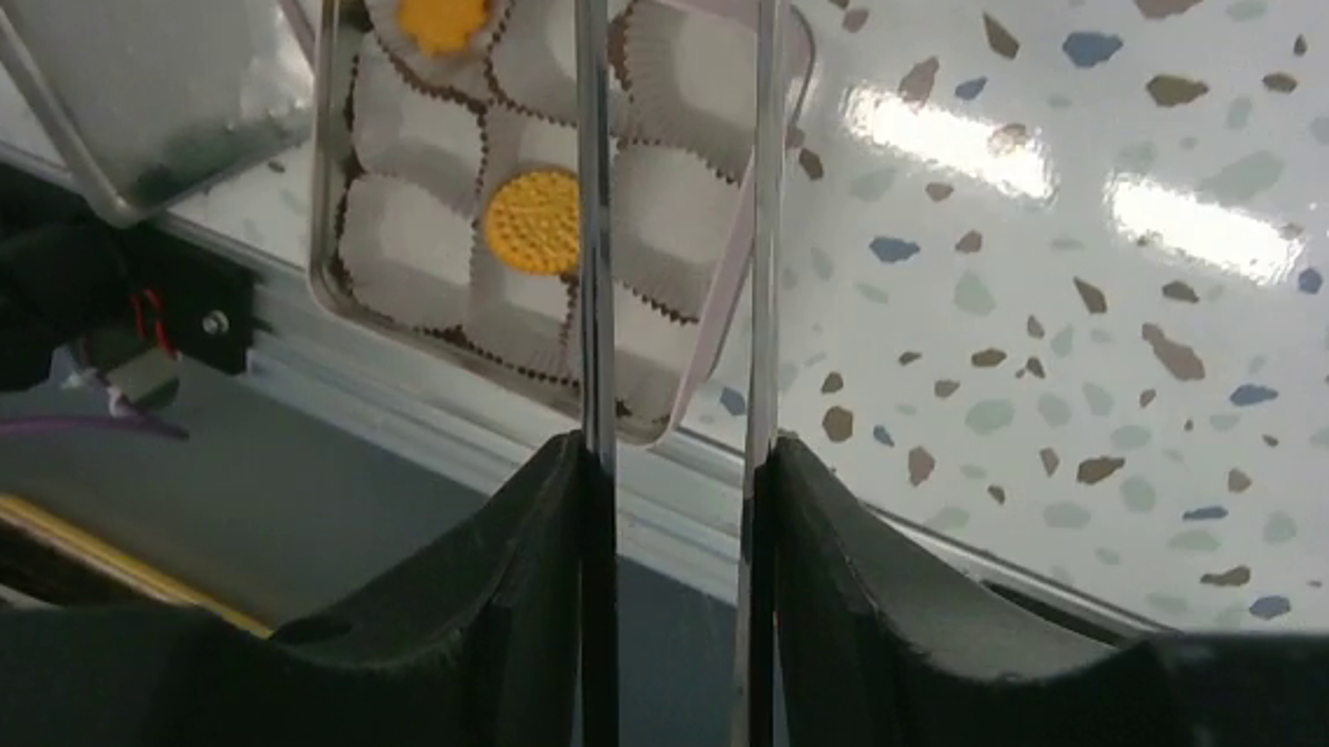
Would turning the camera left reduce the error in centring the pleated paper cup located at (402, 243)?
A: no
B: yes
B
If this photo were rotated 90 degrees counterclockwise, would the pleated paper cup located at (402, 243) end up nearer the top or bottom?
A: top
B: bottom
B
